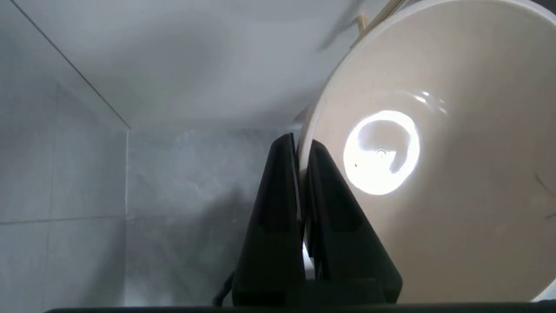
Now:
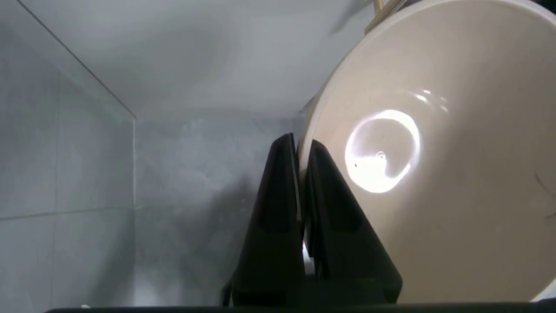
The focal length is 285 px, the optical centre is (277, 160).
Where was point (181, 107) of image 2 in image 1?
[175, 118]
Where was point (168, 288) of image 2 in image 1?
[159, 300]
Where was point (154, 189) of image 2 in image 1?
[146, 200]
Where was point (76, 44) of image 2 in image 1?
[77, 56]
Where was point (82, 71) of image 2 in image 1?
[80, 82]
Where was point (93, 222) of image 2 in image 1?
[85, 230]
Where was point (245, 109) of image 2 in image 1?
[238, 120]
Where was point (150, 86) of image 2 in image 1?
[146, 97]
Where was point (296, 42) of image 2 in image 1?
[287, 56]
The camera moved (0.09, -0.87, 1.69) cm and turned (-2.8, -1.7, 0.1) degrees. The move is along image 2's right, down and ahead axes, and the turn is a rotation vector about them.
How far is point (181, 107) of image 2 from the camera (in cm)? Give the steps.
Same point in image 1: (175, 118)
Lens distortion: small
Without the rotation = (175, 118) rotated by (2.8, 1.7, -0.1) degrees = (184, 104)
Parallax in x = 184 - 181 = 3 px, too small to triangulate
Depth by eye ≈ 64.5 cm
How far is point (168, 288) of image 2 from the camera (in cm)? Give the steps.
Same point in image 1: (159, 300)
Lens distortion: small
Without the rotation = (159, 300) rotated by (2.8, 1.7, -0.1) degrees = (171, 282)
Parallax in y = 282 - 288 = -6 px, too small to triangulate
Depth by eye ≈ 77.2 cm
